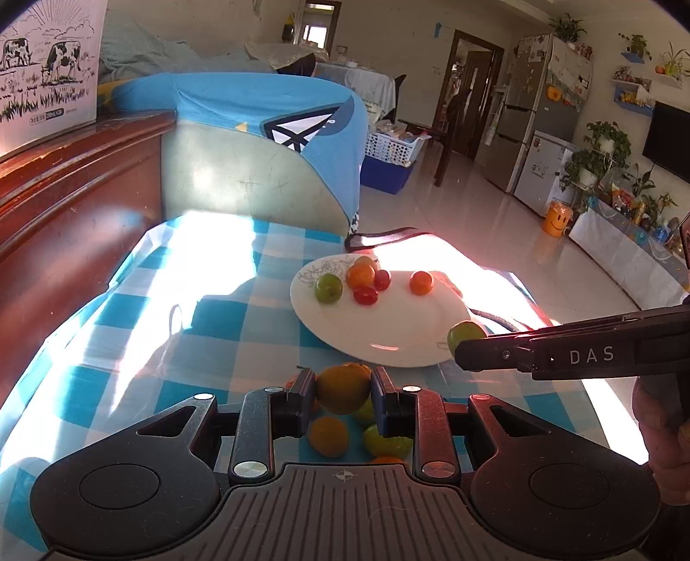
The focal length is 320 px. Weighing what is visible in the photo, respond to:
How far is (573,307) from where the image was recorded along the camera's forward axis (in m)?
1.27

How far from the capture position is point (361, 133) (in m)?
0.43

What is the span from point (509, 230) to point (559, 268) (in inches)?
17.05

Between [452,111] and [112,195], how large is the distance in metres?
2.37

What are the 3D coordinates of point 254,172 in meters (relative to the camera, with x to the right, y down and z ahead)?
(-0.137, -0.188, 0.442)

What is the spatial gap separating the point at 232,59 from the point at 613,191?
8.323 feet

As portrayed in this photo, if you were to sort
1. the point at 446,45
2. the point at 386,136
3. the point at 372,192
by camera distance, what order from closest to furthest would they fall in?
the point at 386,136 → the point at 372,192 → the point at 446,45

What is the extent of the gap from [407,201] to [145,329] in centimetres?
174.0

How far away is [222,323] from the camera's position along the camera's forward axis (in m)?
0.29

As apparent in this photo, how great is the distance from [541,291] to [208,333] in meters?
1.46

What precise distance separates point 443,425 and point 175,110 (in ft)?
1.67

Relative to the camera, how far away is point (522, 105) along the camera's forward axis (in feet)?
7.88

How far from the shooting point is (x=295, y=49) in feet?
5.19

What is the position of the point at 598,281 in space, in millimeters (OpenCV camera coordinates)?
(1667, -113, 1644)

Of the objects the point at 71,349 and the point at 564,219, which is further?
the point at 564,219

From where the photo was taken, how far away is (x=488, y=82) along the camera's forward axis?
3557 mm

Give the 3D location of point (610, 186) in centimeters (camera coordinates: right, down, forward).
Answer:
(197.3, -83.5, 168.8)

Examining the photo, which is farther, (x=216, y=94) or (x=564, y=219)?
(x=564, y=219)

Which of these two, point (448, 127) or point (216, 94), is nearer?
point (216, 94)

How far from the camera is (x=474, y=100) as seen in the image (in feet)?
12.43

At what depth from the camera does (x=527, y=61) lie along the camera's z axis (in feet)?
7.18

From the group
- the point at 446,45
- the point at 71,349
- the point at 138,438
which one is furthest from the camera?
the point at 446,45

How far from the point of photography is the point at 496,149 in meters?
2.92
